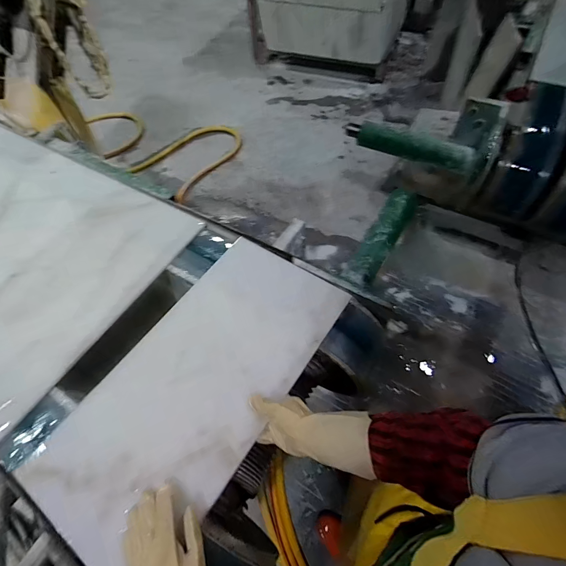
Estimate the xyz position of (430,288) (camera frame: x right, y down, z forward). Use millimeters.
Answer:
(692, 27, 1544)

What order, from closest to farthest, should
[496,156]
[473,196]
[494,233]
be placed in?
[496,156] → [473,196] → [494,233]

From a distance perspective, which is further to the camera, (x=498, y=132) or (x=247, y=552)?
(x=498, y=132)

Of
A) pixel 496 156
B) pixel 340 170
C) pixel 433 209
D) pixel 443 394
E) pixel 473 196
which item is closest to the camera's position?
pixel 496 156

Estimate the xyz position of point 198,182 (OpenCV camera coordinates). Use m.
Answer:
(-0.517, -0.610, 2.009)

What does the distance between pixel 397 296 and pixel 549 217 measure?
0.646 m

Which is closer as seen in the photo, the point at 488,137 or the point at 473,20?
the point at 488,137

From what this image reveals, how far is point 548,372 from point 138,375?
1525 millimetres

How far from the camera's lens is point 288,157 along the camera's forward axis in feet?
7.213

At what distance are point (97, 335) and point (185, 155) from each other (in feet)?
5.424

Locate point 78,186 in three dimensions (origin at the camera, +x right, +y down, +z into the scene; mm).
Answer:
(-581, -273, 934)

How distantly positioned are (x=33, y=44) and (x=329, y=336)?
135.9cm

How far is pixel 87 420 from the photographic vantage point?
0.593 meters

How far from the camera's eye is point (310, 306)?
665 mm

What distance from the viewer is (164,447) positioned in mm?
550

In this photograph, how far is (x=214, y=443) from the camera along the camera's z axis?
551mm

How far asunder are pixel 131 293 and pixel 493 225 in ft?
5.280

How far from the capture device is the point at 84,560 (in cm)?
48.6

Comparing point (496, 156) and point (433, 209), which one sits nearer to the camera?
point (496, 156)

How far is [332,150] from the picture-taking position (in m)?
2.111

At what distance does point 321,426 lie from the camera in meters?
0.494

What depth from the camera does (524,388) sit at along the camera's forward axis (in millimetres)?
1274

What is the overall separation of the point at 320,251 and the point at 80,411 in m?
1.293
